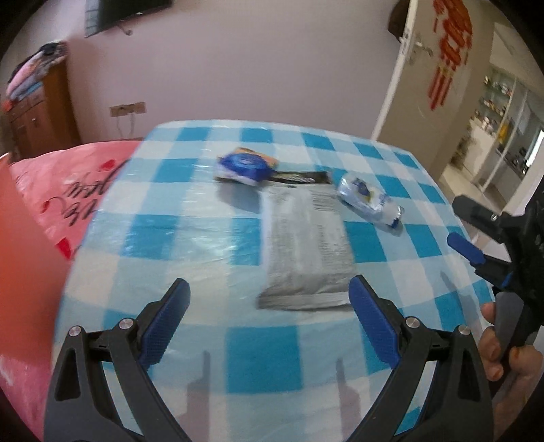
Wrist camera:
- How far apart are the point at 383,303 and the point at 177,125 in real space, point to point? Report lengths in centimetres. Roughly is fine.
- Around 42 centimetres.
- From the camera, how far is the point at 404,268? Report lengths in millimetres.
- It's about 200 millimetres away.
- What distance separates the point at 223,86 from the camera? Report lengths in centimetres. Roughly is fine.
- 111 centimetres.
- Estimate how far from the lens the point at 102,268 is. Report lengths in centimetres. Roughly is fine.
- About 15 centimetres.
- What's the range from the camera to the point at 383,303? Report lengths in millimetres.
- It's roughly 80 millimetres from the lens.
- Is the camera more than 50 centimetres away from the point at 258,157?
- Nope
